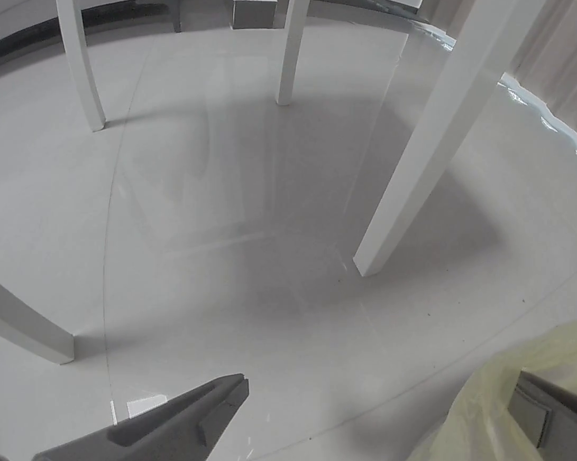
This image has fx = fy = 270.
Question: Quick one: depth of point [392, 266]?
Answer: 30.8 cm

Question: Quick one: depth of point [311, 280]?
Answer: 29.4 cm

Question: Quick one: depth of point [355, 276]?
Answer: 29.8 cm

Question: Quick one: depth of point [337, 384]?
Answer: 22.9 cm

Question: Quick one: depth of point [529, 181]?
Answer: 46.6 cm

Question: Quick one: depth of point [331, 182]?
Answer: 38.8 cm

